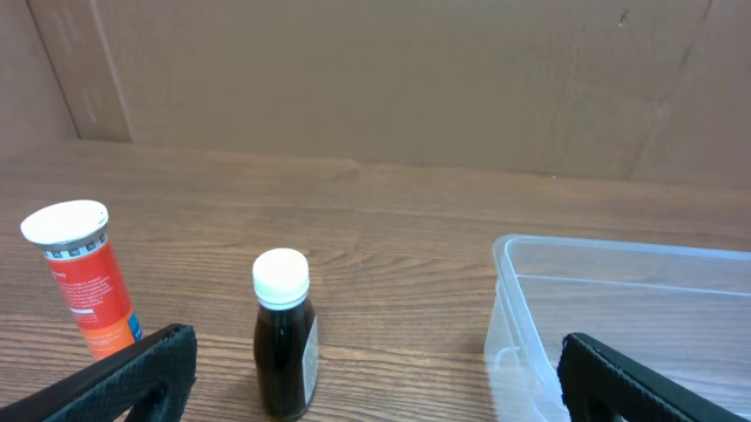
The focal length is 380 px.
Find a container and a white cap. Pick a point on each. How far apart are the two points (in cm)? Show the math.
Container: at (655, 298), depth ≈ 28.3 cm
White cap: at (279, 265), depth ≈ 20.8 cm
Gap in the image plane ≈ 26.4 cm
Depth gap = 28.3 - 20.8 = 7.5 cm
Straight-line distance = √(gap in the image plane² + depth gap²) = √(26.4² + 7.5²) = 27.4 cm
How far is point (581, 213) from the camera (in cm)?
50.7
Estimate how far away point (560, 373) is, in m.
0.097
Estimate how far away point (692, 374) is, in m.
0.294
